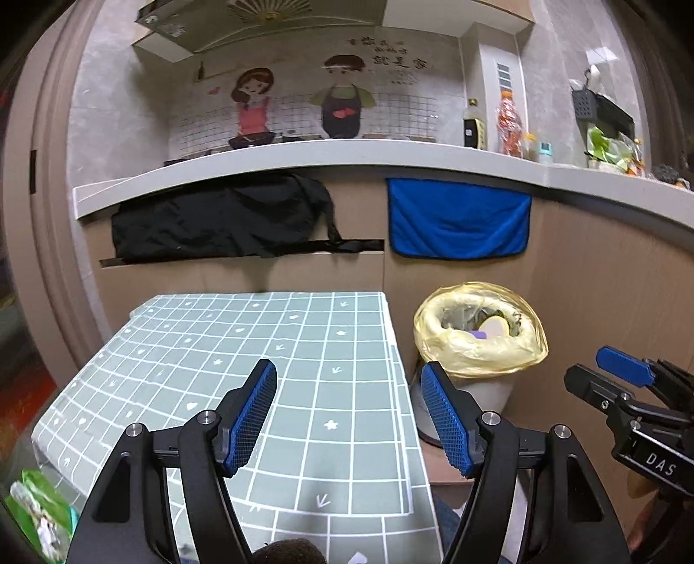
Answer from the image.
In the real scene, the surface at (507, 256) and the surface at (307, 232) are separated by 18.7 inches, point to point.
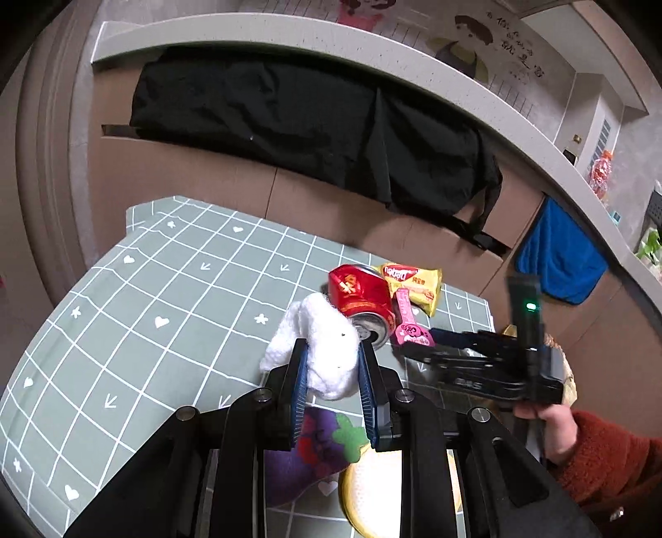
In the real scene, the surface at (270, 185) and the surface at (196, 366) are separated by 11.6 inches, point to point.
